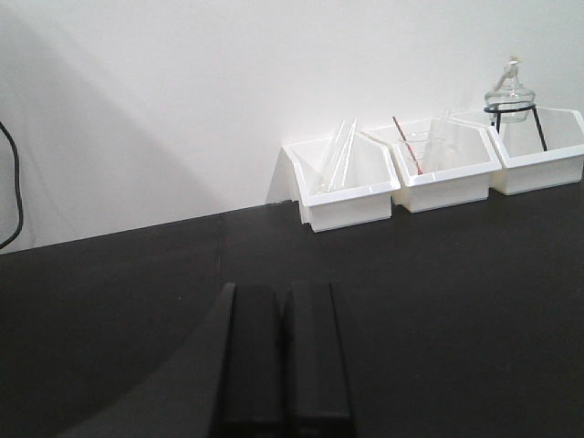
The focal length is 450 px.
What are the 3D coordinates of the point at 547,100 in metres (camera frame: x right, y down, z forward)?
(0.550, -0.204, 0.943)

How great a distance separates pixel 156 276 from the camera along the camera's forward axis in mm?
647

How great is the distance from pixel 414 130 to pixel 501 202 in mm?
239

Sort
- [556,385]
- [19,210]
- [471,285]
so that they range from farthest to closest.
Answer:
[19,210], [471,285], [556,385]

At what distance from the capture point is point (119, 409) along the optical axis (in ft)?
0.229

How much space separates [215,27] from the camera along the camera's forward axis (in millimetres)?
796

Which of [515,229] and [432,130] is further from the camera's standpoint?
[432,130]

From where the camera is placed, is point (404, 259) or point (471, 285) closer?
point (471, 285)

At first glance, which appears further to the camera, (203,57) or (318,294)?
(203,57)

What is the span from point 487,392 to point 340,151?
1.896 ft

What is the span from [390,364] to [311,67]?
589mm

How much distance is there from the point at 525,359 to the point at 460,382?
0.060 metres

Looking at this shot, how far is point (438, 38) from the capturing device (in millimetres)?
852

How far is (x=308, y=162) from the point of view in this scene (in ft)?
2.846

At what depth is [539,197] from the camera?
689mm

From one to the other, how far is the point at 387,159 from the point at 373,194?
2.43 inches

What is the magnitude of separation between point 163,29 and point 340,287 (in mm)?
549

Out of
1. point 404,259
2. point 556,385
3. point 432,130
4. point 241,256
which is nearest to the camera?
point 556,385

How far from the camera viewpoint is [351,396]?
7.5cm

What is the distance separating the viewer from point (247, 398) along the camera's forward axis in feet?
0.253

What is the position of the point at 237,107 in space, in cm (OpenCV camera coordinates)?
(-8.2, -17.0, 83.7)

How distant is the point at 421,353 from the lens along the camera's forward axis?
396mm

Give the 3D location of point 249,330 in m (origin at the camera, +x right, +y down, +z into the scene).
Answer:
(-0.007, 0.028, 0.096)
